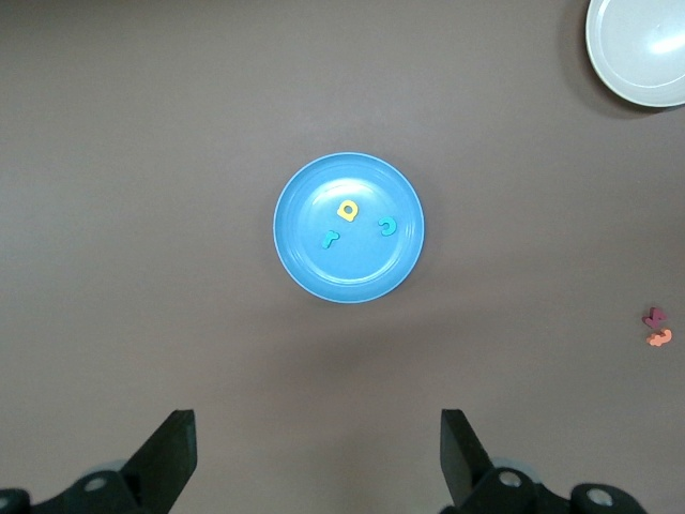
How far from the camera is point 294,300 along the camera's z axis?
0.58 metres

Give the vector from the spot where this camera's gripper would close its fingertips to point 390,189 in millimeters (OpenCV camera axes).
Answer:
(69, -158, 384)

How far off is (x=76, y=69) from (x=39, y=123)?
0.09 m

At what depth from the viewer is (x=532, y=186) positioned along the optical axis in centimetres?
55.2

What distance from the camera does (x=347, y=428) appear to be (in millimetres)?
611

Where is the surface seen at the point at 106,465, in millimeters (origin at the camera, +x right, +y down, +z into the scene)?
(-369, 313, 633)

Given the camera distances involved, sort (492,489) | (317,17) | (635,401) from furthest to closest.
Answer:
(635,401)
(317,17)
(492,489)

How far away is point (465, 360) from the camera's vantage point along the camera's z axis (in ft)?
1.93

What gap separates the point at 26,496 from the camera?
0.10 m

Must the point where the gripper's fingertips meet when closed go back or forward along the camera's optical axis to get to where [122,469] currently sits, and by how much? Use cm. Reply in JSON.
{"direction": "back", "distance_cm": 5.1}

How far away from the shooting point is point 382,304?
58.1cm

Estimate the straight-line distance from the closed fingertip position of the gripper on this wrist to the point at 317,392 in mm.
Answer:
459

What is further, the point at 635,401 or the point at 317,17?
the point at 635,401

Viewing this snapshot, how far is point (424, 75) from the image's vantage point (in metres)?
0.53

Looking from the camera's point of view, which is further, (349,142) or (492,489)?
(349,142)

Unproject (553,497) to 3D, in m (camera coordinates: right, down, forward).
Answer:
(0.053, 0.060, 0.105)

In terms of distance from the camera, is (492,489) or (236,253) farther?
(236,253)

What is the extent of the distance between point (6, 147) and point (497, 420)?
0.79 metres

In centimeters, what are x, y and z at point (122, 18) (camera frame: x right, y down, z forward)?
(-29.0, -31.6, 53.4)

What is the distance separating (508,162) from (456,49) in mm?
159

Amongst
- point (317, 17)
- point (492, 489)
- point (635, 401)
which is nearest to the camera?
point (492, 489)

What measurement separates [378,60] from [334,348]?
0.39 metres

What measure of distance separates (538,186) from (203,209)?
454 mm

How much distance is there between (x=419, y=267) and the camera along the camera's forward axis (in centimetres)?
57.2

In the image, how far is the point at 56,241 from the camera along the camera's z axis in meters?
0.58

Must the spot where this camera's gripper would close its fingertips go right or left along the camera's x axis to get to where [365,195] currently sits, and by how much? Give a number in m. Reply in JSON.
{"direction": "right", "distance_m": 0.036}

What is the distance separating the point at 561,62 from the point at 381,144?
25.1 cm
